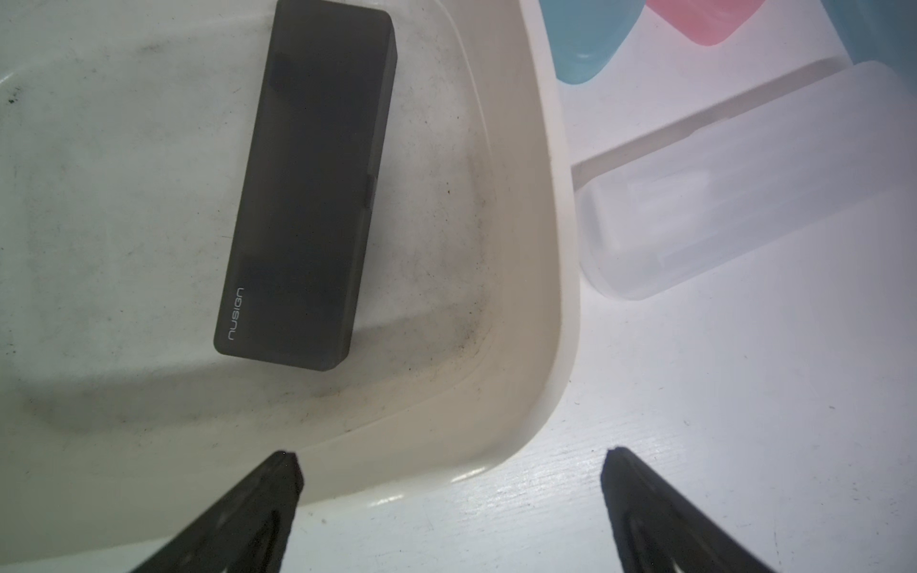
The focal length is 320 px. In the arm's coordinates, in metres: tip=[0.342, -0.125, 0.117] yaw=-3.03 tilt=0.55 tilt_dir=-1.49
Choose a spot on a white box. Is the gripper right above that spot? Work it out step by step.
White box: pixel (562, 238)
Where the gripper would land: (452, 384)
Error right in the picture ≈ 0.044 m
Error up in the picture ≈ 0.069 m
Picture right, in the arm's axes = (cos(yaw), sin(yaw)) = (cos(-3.03), sin(-3.03)) = (-0.994, -0.111)
Picture up, in the arm's axes = (-sin(yaw), cos(yaw)) = (0.111, -0.994)
Move = error right × picture right + error up × picture up = 0.044 × (-0.994, -0.111) + 0.069 × (0.111, -0.994) = (-0.036, -0.073) m
New position = tip + move = (0.342, -0.125) + (-0.036, -0.073) = (0.306, -0.198) m
Distance to move = √((-0.036)² + (-0.073)²) = 0.081 m
Lined up (within 0.02 m)? 0.081 ≥ 0.02, so no
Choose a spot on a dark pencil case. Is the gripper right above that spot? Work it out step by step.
Dark pencil case: pixel (308, 188)
Where the gripper would land: (452, 384)
Error right in the picture ≈ -0.079 m
Error up in the picture ≈ 0.105 m
Picture right, in the arm's axes = (cos(yaw), sin(yaw)) = (cos(-3.03), sin(-3.03)) = (-0.994, -0.111)
Picture up, in the arm's axes = (-sin(yaw), cos(yaw)) = (0.111, -0.994)
Move = error right × picture right + error up × picture up = -0.079 × (-0.994, -0.111) + 0.105 × (0.111, -0.994) = (0.090, -0.096) m
New position = tip + move = (0.342, -0.125) + (0.090, -0.096) = (0.432, -0.221) m
Distance to move = √(0.090² + (-0.096)²) = 0.132 m
Lined up (within 0.02 m)? 0.132 ≥ 0.02, so no
